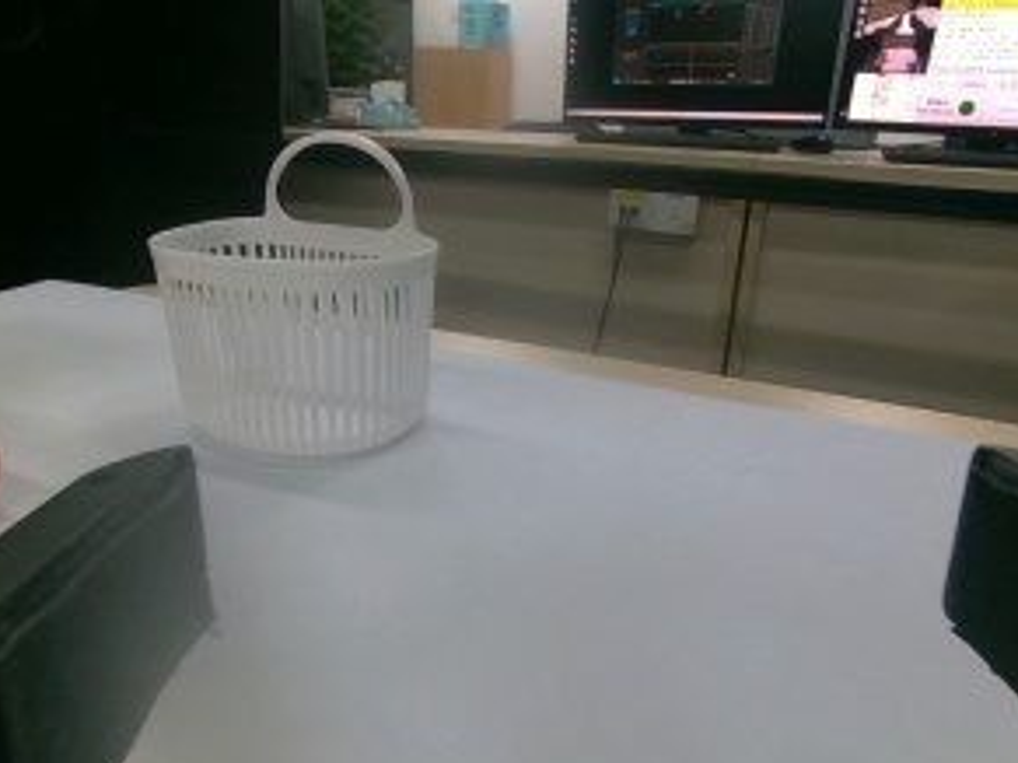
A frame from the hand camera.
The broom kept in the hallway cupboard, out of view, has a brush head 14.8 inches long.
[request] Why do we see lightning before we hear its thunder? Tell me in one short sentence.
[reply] Light travels much faster than sound.
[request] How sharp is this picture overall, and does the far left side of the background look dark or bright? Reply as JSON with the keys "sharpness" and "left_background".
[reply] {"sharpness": "slightly blurry", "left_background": "dark"}
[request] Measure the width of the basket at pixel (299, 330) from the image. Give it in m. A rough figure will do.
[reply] Best guess: 0.13 m.
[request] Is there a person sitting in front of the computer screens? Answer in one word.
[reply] No
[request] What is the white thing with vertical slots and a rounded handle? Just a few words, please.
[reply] A white plastic basket
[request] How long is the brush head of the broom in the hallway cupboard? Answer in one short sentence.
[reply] The broom's brush head is 14.8 inches long.
